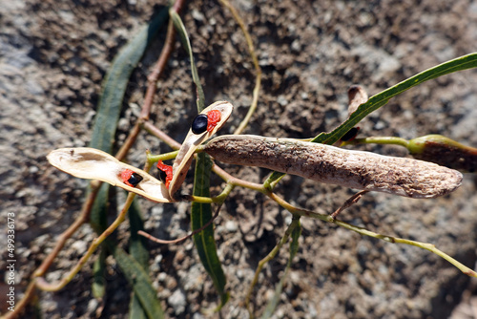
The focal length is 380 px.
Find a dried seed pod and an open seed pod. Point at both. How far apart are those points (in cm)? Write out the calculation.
Dried seed pod: pixel (338, 164), depth ≈ 11.0 cm
Open seed pod: pixel (108, 171), depth ≈ 12.4 cm
Offset in the image plane ≈ 7.2 cm
Depth offset = 12.4 - 11.0 = 1.4 cm
Straight-line distance = √(offset in the image plane² + depth offset²) = √(7.2² + 1.4²) = 7.3 cm
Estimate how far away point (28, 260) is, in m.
0.157
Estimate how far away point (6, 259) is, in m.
0.153
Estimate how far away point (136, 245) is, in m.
0.171
